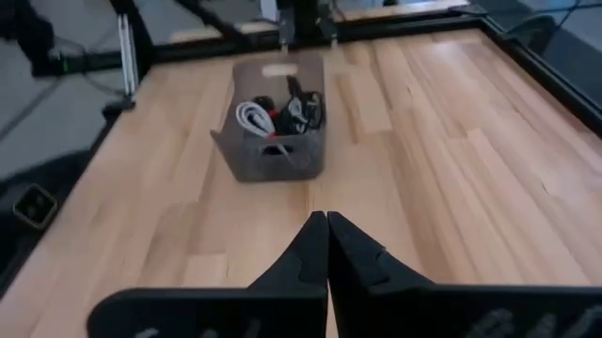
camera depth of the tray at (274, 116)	42 centimeters
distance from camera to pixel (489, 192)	35 centimeters
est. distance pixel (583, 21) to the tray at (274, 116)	294 centimeters
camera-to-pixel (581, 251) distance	29 centimeters
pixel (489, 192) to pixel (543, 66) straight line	30 centimeters
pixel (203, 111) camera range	53 centimeters
